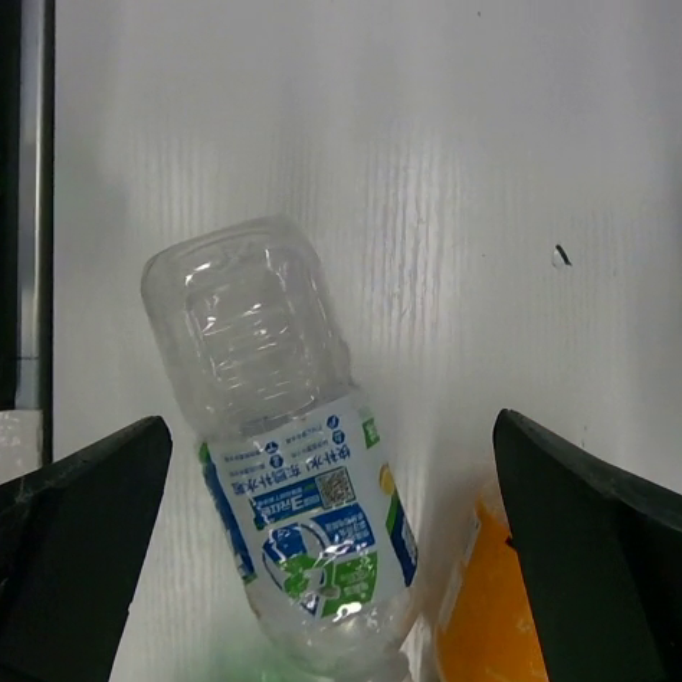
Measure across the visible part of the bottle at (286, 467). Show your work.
Real span ≈ 6.1 cm
Endpoints: (211, 494), (378, 436)
Apparent span = √((378 − 211)² + (494 − 436)²) = 177 px
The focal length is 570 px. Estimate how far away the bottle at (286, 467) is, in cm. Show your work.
Depth = focal length × real span ÷ apparent span = 570 × 6.1 ÷ 177 = 19.6 cm
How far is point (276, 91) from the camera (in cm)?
24.9
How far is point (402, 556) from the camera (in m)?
0.199
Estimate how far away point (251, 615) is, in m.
0.257
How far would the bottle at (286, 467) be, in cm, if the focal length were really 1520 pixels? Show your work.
Depth = focal length × real span ÷ apparent span = 1520 × 6.1 ÷ 177 = 52.4 cm
